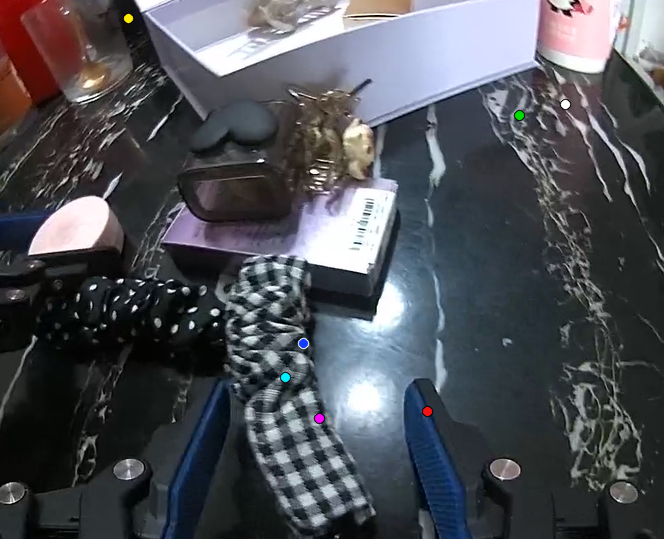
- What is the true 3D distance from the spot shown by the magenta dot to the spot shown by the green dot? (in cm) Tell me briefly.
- approx 20.3 centimeters
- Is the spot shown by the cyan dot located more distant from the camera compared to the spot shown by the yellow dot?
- No
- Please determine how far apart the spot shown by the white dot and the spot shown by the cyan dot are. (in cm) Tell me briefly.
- Approximately 23.5 centimeters.
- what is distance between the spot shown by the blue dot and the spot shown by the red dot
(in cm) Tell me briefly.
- Estimated: 4.0 centimeters.
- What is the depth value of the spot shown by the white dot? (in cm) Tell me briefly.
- 22.0 centimeters or so.
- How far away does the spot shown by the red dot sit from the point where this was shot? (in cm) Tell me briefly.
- Roughly 9.7 centimeters.
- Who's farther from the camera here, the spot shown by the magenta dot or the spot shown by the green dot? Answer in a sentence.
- The more distant is the spot shown by the green dot.
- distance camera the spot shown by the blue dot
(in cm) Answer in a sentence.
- The spot shown by the blue dot sits about 11.8 centimeters away.
